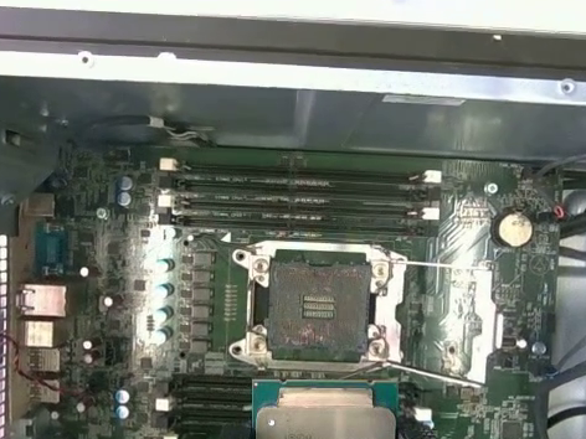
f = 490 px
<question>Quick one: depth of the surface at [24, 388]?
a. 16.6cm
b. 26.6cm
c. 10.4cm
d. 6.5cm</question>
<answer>b.</answer>
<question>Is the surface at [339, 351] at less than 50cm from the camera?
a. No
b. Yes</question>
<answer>b.</answer>
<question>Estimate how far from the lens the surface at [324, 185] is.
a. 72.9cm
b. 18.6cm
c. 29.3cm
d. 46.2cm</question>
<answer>c.</answer>
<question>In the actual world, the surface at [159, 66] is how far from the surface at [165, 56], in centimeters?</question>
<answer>0.3cm</answer>
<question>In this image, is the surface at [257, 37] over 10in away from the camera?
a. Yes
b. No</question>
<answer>b.</answer>
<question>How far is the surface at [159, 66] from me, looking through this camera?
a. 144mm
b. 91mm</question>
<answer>a.</answer>
